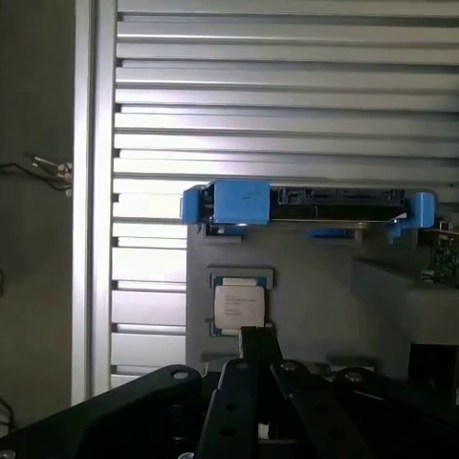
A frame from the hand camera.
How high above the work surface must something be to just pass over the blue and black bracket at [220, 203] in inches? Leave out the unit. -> 6.6
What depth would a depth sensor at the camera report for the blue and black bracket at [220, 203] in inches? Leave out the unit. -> 6.9
